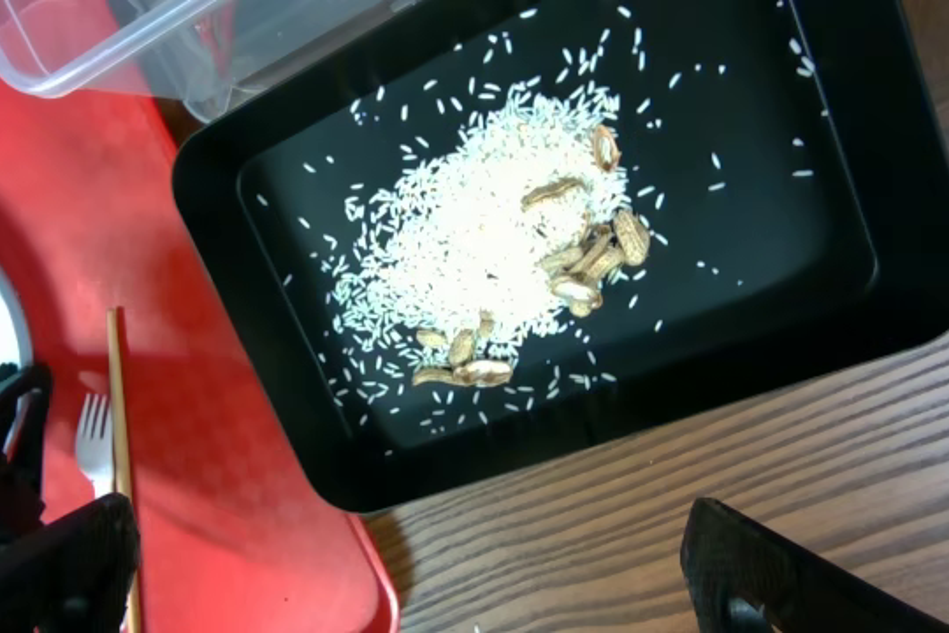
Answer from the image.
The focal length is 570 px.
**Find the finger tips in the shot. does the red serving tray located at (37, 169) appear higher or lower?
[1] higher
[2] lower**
[1]

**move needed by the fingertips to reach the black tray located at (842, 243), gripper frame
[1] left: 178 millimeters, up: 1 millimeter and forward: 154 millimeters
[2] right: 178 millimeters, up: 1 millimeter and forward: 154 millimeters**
[2]

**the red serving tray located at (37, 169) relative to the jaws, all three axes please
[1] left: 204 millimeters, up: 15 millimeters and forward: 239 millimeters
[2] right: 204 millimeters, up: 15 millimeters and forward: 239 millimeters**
[1]

